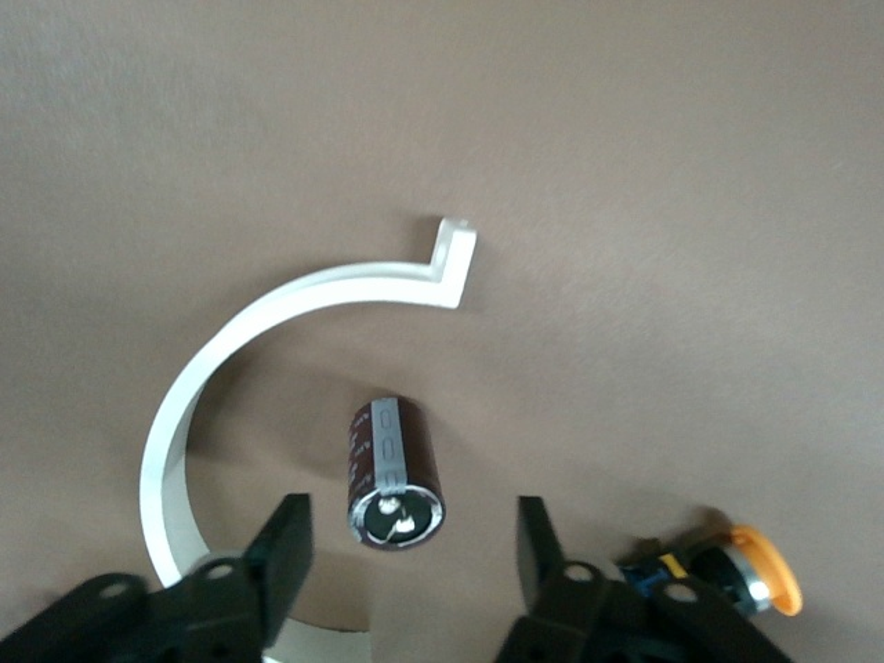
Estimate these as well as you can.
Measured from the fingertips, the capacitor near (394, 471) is 26 mm away.
